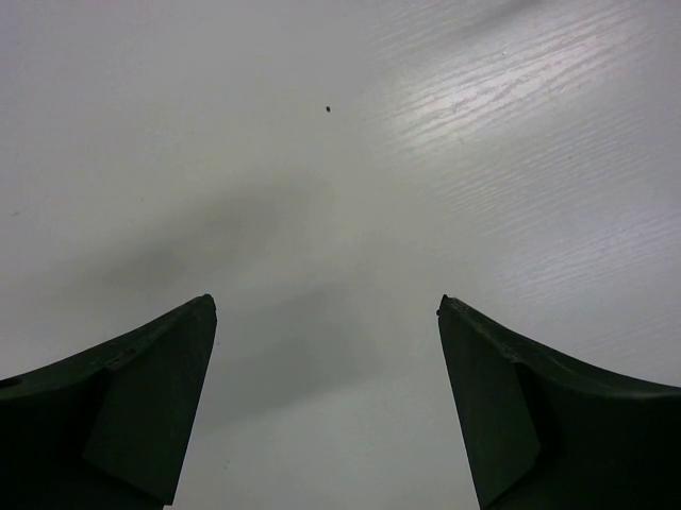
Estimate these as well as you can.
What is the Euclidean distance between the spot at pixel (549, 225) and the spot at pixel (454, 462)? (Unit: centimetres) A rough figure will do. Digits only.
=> 17
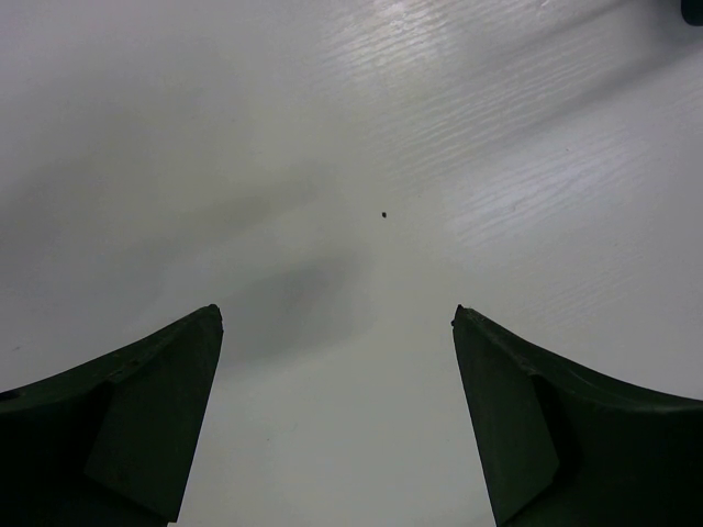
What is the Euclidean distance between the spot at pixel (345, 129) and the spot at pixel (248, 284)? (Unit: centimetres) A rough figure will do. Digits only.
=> 9
